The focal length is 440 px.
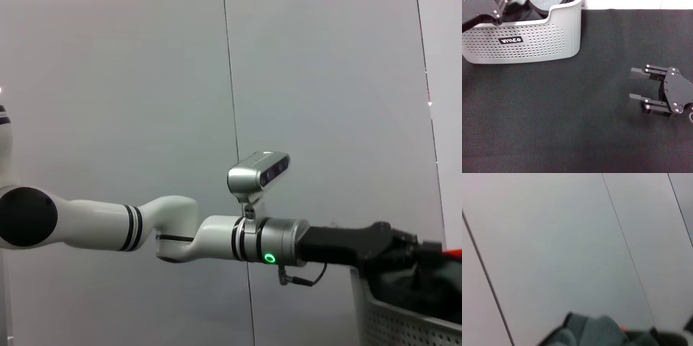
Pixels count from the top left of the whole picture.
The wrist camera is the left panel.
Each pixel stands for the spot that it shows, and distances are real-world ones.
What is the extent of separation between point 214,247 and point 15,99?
44.5 centimetres

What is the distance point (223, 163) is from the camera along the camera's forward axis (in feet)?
2.616

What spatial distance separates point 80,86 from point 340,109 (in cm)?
48.1

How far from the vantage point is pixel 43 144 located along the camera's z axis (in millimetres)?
742

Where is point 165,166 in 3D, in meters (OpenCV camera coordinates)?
(-0.125, -0.013, 0.777)

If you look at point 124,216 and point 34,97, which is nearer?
point 124,216

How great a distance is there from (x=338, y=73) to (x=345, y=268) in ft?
1.223

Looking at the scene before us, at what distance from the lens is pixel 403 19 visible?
889 millimetres

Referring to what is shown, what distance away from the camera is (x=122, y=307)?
2.444 ft

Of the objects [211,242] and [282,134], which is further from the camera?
[282,134]

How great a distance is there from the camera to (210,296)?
77.3 cm

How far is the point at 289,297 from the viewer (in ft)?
2.623

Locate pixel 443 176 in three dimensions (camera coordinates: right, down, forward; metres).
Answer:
(0.403, 0.004, 0.858)

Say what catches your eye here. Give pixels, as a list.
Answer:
- box (404, 316)

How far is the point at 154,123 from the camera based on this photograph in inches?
30.70

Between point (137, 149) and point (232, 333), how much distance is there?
366mm

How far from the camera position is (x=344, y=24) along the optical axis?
0.865 metres

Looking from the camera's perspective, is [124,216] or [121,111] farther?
[121,111]
